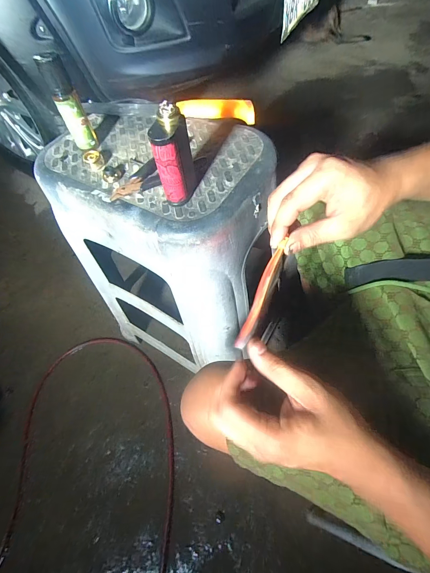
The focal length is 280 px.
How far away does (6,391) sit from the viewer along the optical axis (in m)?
0.827

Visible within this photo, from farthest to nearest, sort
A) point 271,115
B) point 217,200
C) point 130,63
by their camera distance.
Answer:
point 271,115, point 130,63, point 217,200

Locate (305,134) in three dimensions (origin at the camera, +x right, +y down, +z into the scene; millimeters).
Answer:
(455, -762, 1418)

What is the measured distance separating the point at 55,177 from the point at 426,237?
50.1 cm

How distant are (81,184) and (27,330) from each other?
734mm

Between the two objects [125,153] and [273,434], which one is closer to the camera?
[273,434]

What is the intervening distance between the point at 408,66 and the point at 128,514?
2.378 metres

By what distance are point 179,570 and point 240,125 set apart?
0.875 m

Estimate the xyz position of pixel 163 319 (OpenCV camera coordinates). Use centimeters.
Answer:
(-10.3, 6.6, 56.9)

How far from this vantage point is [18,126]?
1044 millimetres

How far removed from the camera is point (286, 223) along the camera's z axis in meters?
0.258

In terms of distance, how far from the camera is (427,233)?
370mm

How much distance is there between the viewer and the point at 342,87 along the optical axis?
1.517m

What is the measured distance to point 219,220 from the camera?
330 millimetres

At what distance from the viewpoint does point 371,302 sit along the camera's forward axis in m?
0.370

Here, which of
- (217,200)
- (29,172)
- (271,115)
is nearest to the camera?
(217,200)

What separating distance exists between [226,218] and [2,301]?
955 mm

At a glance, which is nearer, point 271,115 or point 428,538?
point 428,538

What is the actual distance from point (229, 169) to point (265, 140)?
0.255ft

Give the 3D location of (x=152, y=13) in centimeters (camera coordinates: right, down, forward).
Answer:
(-15.4, -67.1, 69.5)

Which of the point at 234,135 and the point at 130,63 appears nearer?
the point at 234,135

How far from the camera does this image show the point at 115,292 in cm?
62.0

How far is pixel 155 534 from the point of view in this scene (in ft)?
2.089
